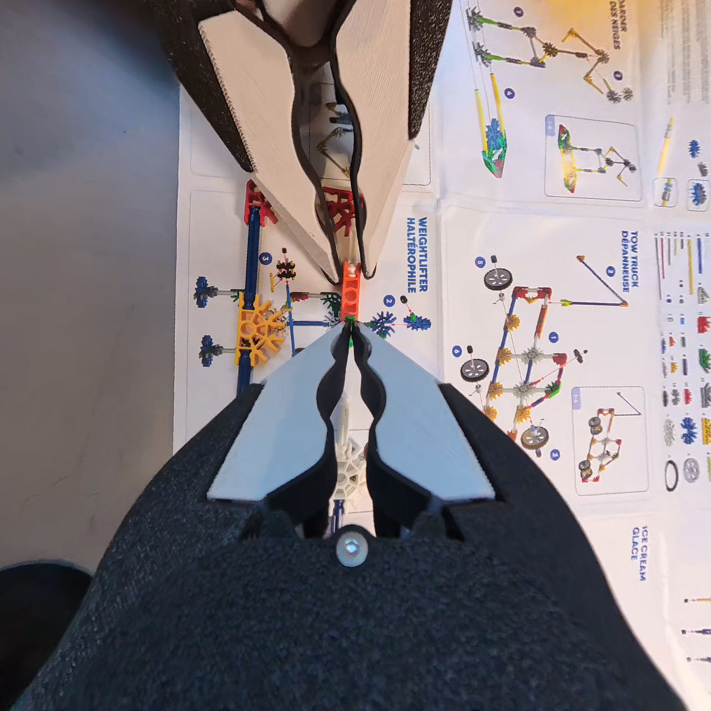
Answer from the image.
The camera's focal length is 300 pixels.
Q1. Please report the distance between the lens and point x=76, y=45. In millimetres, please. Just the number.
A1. 152

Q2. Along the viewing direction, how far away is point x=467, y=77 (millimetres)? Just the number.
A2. 182

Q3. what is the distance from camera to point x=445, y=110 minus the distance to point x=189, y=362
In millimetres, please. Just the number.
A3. 25

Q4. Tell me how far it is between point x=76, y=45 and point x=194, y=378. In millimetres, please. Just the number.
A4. 180

